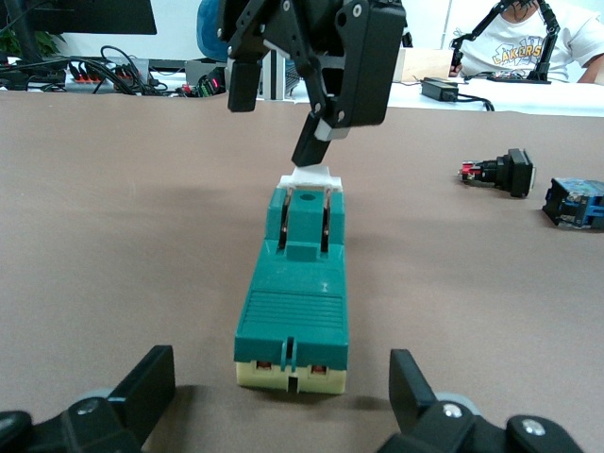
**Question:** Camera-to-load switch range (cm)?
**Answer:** 15.0

